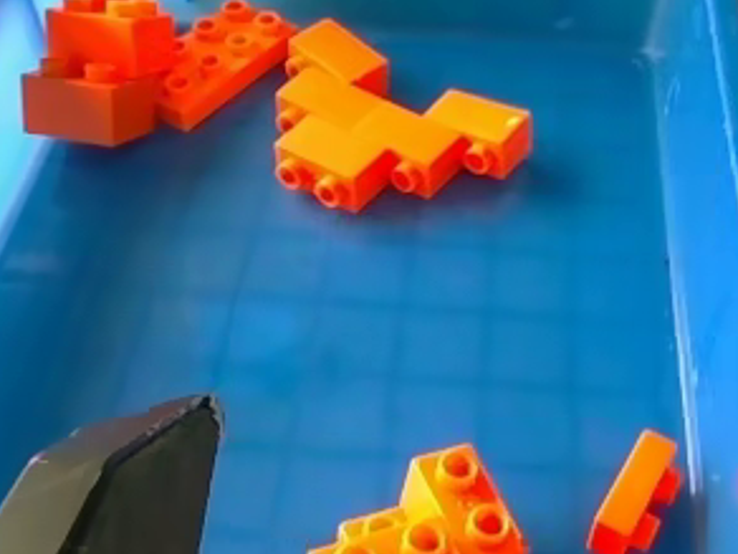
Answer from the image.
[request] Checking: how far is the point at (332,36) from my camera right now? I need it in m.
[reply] roughly 0.332 m
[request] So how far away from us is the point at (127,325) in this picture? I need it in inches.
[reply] roughly 10.8 in
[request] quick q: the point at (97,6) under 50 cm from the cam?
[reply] yes
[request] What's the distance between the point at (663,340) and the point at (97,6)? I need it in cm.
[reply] roughly 19.7 cm
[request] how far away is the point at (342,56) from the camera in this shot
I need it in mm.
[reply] roughly 324 mm
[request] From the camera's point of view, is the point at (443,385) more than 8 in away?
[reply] yes
